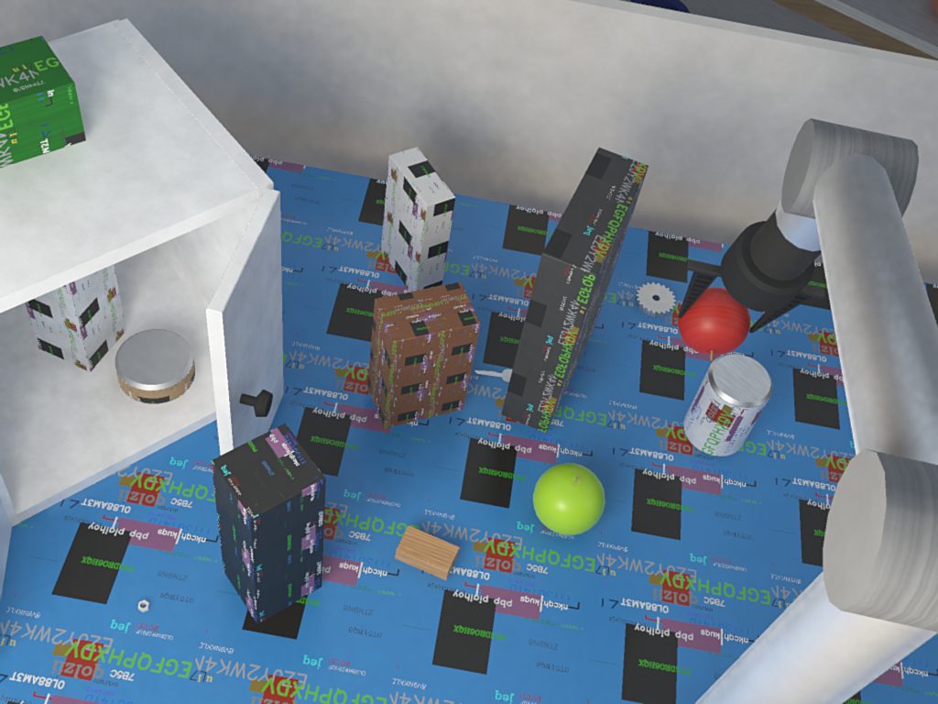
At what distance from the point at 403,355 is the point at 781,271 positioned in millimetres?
411

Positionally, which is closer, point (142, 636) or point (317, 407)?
point (142, 636)

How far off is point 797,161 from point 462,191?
81.8 cm

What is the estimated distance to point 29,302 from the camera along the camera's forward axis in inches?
47.63

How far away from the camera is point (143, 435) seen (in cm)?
122.7

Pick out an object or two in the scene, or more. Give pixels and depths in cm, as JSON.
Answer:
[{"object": "can", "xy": [727, 404], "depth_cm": 124.2}, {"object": "block", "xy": [427, 553], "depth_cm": 117.8}]

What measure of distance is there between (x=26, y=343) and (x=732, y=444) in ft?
2.678

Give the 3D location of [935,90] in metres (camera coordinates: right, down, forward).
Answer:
(0.578, -0.324, 1.396)

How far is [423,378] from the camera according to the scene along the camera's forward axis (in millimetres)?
1235

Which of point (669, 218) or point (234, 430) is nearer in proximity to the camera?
point (234, 430)

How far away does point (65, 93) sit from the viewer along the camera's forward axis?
999mm

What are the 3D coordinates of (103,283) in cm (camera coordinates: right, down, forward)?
(-39.4, -7.4, 121.4)

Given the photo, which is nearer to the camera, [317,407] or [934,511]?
[934,511]

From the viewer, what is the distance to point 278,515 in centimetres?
98.6

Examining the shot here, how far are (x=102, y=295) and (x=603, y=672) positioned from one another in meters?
0.664

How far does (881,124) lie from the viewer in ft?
4.746

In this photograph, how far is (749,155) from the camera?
4.974ft

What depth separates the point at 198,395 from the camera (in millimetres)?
1267
